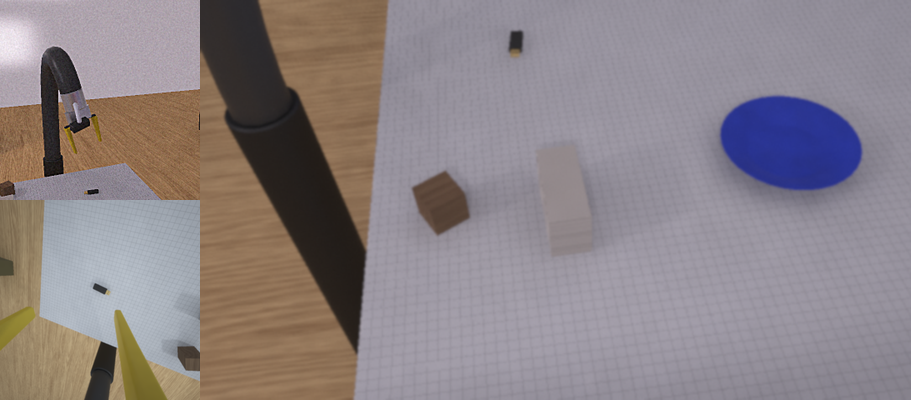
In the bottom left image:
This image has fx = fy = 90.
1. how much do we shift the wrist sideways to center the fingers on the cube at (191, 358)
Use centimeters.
Right by 25.2 centimeters.
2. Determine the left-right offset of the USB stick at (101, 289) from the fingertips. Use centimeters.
Right by 2.8 centimeters.
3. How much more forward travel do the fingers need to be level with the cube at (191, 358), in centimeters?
6.6 centimeters.
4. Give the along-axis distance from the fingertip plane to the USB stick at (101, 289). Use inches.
6.5 inches.
